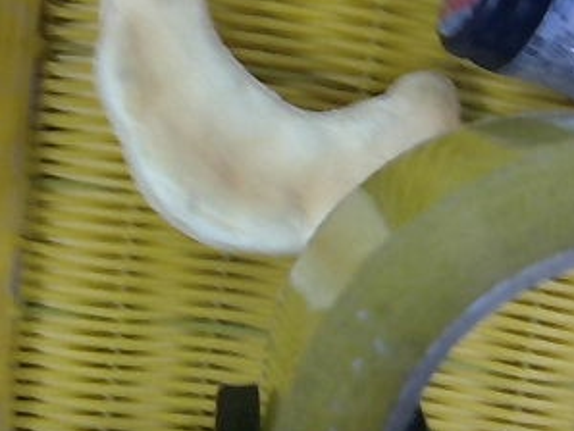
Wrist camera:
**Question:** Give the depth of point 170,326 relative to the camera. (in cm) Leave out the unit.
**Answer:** 30.3

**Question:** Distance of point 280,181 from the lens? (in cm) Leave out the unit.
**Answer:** 25.4

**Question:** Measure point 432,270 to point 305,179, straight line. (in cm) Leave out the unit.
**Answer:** 13.1

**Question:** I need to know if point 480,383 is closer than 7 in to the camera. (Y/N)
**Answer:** N

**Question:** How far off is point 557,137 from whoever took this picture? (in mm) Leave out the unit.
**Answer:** 134

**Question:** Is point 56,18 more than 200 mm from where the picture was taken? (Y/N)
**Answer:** Y

